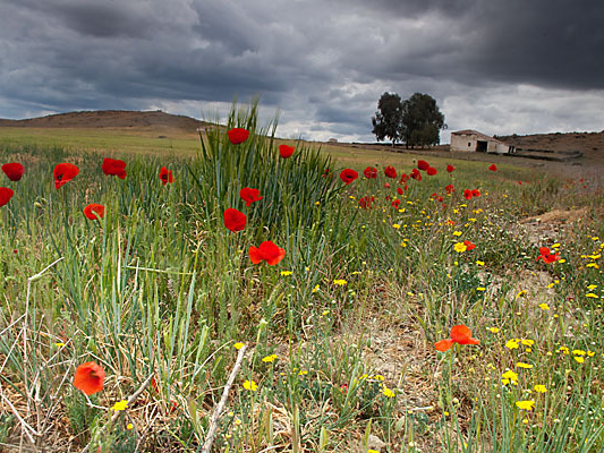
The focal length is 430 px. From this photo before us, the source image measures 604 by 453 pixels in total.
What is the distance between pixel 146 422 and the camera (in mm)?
1763

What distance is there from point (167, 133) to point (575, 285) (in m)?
61.5

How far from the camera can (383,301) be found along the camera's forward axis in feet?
10.4

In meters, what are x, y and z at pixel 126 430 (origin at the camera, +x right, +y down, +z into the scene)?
(-0.70, 0.82, 1.70)

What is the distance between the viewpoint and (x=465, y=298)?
297 cm

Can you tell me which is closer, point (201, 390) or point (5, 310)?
point (201, 390)

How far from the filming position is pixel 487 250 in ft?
14.3

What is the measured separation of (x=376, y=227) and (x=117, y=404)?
3.32m

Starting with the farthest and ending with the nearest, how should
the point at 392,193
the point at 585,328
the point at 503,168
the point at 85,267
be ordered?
the point at 503,168 → the point at 392,193 → the point at 585,328 → the point at 85,267

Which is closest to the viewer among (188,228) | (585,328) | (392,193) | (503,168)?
(585,328)

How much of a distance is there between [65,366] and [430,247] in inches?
117

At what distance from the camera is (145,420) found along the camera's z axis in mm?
1810

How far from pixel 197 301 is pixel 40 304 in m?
0.80

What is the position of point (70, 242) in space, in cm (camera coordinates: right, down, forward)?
(-136, 10, 250)

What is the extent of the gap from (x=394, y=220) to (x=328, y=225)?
150 cm

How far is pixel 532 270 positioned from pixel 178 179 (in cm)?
364

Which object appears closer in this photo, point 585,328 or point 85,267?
point 85,267

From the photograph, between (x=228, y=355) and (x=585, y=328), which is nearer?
(x=228, y=355)

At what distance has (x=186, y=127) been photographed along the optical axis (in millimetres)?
71555

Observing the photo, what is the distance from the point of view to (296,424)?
1.54 meters

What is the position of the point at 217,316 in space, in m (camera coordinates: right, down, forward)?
(-0.52, 0.55, 2.62)

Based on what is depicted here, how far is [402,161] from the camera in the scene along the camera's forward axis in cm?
1889

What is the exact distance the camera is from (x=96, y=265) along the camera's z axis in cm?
257
